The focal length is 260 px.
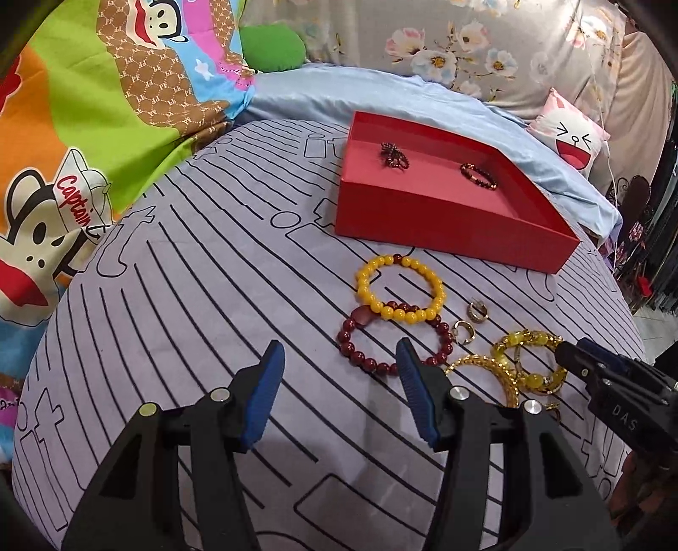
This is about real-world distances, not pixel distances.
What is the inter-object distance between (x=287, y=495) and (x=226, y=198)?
0.787 ft

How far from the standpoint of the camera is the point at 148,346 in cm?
12.4

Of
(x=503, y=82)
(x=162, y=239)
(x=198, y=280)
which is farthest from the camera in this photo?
(x=503, y=82)

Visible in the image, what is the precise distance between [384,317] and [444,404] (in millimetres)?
84

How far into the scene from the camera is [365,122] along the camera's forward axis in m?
0.336

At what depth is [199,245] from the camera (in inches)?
7.18

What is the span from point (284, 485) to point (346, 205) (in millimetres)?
177

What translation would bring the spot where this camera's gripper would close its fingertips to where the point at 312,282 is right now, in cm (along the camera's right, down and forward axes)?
(-1.8, -3.0, 4.2)

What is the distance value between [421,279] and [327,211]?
101 mm

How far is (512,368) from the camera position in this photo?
143 millimetres

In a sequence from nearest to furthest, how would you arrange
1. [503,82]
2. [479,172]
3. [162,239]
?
[162,239], [479,172], [503,82]

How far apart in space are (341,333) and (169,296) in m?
0.118

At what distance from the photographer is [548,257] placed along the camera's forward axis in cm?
19.3

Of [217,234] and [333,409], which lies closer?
[333,409]

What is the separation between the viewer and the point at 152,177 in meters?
0.267

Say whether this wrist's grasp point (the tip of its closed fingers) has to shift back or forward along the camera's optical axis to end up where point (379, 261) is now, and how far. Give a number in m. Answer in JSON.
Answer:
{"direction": "forward", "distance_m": 0.058}

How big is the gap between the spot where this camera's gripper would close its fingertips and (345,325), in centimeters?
2.2

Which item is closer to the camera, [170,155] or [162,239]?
[162,239]

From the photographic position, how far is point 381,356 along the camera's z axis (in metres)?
0.144

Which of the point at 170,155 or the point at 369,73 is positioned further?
the point at 369,73

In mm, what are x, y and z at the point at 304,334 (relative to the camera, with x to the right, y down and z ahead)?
(-20, 34, 148)

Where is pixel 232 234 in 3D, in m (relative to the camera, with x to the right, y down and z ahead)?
(-0.085, -0.033, 0.194)

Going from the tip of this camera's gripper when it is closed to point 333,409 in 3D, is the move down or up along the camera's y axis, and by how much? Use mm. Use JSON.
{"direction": "down", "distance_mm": 33}

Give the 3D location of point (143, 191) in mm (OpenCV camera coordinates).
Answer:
(-240, -103, 241)

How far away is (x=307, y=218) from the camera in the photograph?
21.7 cm

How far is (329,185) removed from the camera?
259mm

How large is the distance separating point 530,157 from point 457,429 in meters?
0.679
